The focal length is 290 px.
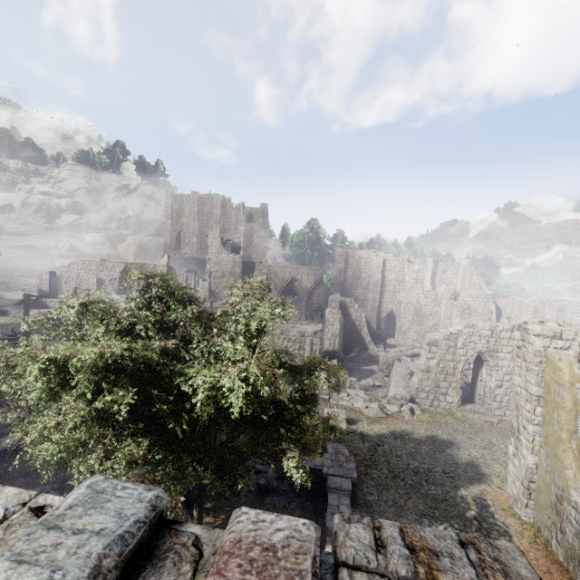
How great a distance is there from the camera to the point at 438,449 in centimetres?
1515

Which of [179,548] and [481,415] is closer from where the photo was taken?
[179,548]

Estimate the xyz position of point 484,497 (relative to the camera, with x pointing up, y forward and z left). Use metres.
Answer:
(-8.50, 11.91, -7.98)

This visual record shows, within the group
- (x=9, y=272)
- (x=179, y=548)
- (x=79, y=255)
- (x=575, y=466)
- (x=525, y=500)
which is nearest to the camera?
(x=179, y=548)

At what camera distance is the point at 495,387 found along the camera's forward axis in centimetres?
1936

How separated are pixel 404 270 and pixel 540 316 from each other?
740 inches

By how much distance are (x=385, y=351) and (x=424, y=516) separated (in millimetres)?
21100

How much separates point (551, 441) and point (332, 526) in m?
8.06

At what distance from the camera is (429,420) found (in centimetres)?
1844

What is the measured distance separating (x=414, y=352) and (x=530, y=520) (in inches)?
848

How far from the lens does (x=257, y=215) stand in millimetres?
69312

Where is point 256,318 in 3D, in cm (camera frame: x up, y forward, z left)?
(-75, 764, 87)

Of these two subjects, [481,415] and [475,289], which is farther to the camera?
[475,289]

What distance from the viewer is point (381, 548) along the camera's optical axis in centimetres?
195

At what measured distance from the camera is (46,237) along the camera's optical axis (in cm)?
7400

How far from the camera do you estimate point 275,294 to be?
4166 centimetres

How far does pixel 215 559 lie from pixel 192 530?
42 centimetres

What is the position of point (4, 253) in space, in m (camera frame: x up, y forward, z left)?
(7.57, 59.81, 58.97)

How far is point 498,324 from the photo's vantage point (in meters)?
19.1

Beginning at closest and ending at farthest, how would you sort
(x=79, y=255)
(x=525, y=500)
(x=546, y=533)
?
(x=546, y=533) < (x=525, y=500) < (x=79, y=255)

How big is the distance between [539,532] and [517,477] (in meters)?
1.66

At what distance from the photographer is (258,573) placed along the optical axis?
1600mm
